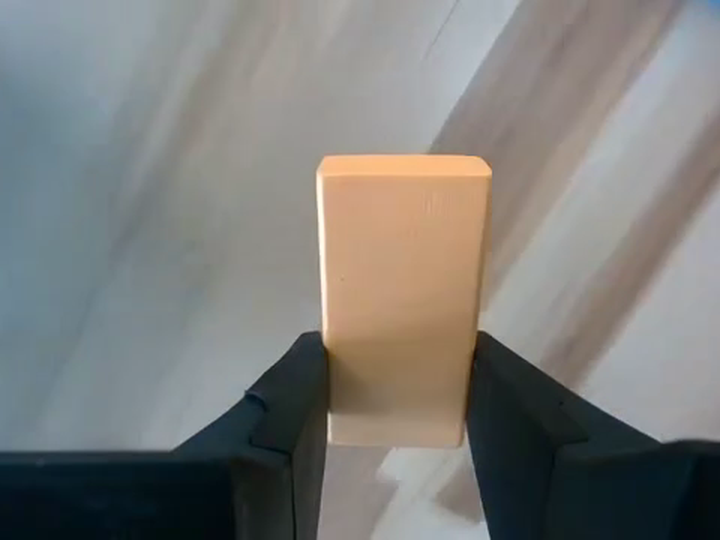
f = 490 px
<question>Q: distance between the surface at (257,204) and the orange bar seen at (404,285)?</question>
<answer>79mm</answer>
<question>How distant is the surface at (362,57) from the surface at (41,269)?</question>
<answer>121mm</answer>
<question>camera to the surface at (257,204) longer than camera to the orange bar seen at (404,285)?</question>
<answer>Yes</answer>
